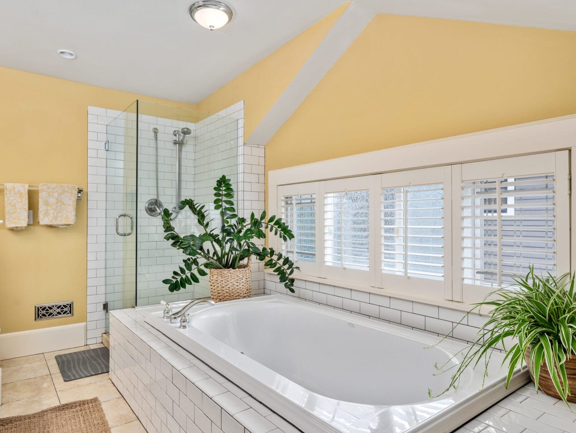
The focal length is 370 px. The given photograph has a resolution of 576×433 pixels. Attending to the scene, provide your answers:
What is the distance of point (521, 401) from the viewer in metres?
1.34

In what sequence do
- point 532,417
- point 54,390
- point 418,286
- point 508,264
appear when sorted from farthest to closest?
point 54,390 > point 418,286 > point 508,264 > point 532,417

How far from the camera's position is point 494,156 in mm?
1732

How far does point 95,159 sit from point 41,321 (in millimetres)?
1549

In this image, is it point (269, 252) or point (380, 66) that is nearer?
point (380, 66)

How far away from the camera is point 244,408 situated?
1.32m

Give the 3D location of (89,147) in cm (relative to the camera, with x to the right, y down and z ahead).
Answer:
(-189, -65, 348)

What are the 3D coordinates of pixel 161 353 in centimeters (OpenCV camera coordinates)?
(-65, 70, 190)

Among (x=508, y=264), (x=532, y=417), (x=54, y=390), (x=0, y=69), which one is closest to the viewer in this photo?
(x=532, y=417)

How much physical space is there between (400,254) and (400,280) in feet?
0.50

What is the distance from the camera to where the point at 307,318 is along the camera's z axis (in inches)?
96.1

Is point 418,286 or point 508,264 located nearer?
point 508,264

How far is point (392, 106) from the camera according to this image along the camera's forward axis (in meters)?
2.24

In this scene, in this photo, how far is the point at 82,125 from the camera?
346 centimetres

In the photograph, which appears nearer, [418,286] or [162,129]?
[418,286]

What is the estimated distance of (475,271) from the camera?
6.01 ft

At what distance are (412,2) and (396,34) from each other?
288 millimetres

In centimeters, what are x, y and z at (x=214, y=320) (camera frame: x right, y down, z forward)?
(-48, 68, 239)

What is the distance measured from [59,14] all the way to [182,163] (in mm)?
1202

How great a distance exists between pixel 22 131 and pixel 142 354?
237 cm

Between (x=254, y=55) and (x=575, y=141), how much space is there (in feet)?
7.36

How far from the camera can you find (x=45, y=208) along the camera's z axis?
10.3ft

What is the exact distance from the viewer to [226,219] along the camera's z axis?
280 centimetres
